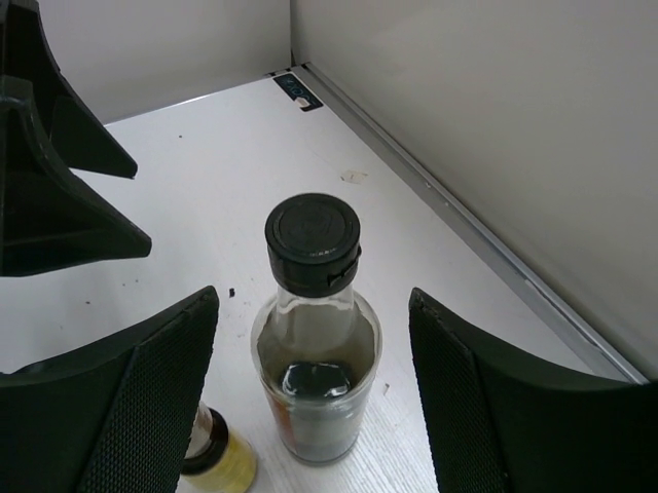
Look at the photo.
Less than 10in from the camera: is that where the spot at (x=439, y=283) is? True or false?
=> False
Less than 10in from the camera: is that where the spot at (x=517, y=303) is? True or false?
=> False
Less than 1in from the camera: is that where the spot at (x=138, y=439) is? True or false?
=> False
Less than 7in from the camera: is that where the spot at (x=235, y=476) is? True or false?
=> False
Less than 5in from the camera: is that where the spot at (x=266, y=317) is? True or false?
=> False
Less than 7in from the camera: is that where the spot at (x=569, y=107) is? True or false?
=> False
